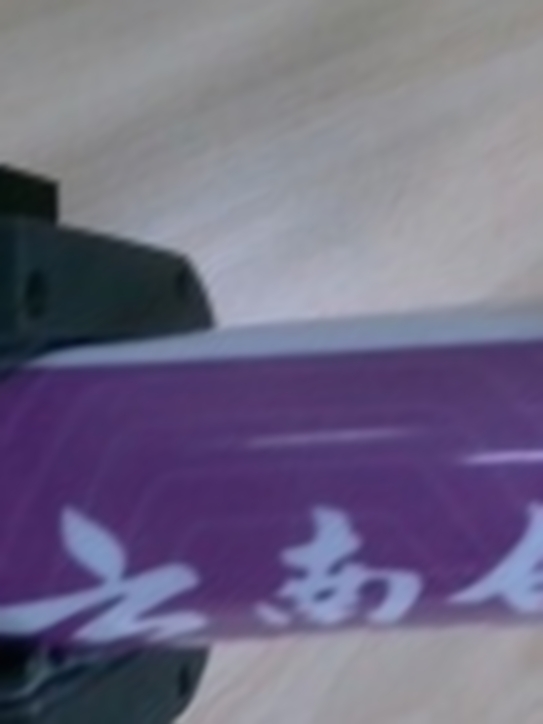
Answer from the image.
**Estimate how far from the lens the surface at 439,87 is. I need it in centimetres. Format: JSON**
{"value_cm": 23.6}

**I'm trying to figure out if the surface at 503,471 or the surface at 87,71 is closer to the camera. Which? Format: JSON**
{"value": "surface at 503,471"}

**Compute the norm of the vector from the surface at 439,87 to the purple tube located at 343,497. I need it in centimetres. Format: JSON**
{"value_cm": 17.5}

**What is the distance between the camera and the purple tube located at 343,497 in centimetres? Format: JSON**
{"value_cm": 7.5}

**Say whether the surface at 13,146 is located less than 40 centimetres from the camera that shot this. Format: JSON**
{"value": true}

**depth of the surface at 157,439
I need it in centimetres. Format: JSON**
{"value_cm": 7.7}

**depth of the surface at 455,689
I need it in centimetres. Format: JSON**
{"value_cm": 22.4}

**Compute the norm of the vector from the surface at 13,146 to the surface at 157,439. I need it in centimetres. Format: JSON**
{"value_cm": 11.4}

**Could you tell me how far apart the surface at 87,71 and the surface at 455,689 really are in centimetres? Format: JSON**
{"value_cm": 13.3}

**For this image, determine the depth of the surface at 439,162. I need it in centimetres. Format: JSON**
{"value_cm": 23.4}

